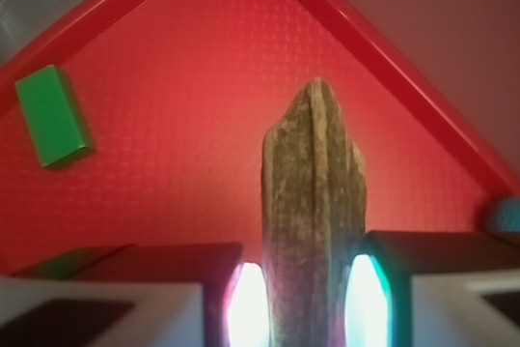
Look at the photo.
(1) If this photo were rotated 180 degrees, which side would the blue ball be on, left or right?
Solution: Left
(2) If a tool sweeps the green rectangular block @ (61, 136) leftward in the camera image, does the green rectangular block @ (61, 136) get closer to the blue ball?
Solution: No
(3) If this photo were flipped upside down, would the blue ball appear below the green rectangular block @ (61, 136)?
Solution: No
